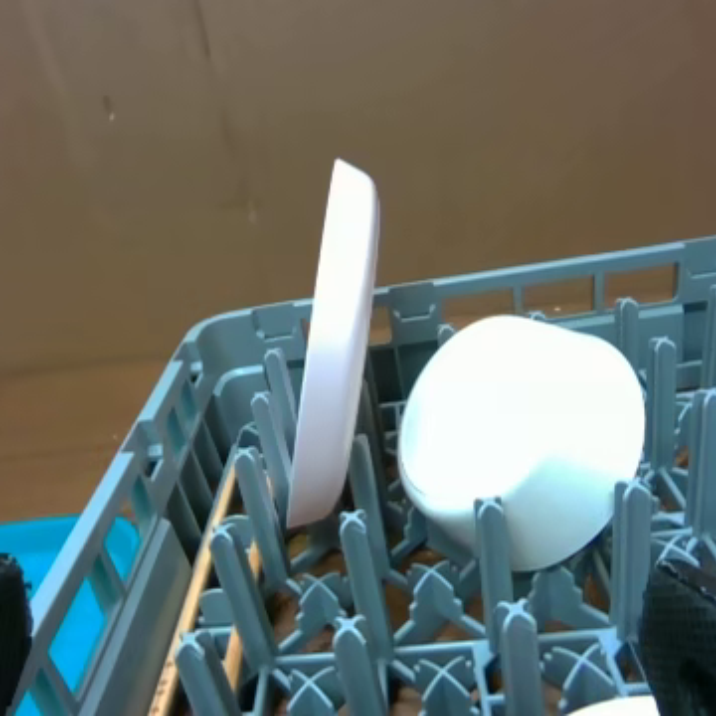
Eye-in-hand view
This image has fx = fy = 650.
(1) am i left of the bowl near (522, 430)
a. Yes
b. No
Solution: a
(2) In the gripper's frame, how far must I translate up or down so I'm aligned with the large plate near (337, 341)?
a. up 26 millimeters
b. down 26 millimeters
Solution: b
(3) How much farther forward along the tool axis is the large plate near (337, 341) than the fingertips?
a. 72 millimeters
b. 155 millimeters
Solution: b
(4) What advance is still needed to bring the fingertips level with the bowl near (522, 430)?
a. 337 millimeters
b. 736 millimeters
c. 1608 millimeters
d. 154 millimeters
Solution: d
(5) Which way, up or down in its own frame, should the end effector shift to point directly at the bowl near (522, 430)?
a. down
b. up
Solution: a
